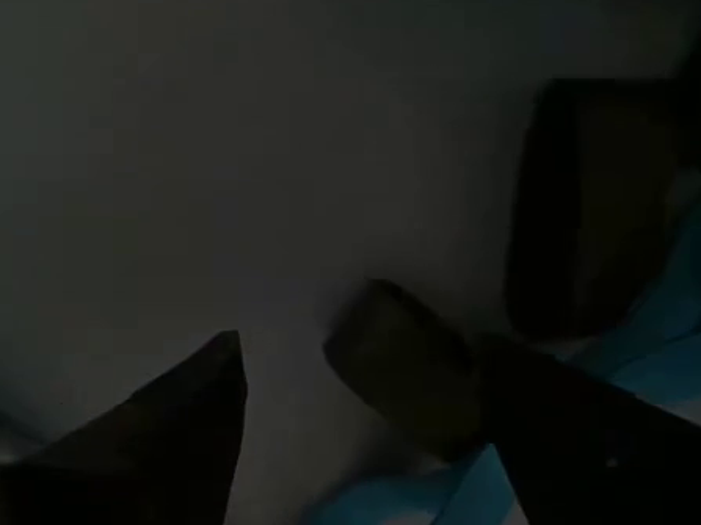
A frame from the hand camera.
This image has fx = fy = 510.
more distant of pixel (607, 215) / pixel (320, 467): pixel (320, 467)
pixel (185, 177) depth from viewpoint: 103 mm
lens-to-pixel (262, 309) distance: 114 mm
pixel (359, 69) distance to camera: 100 mm
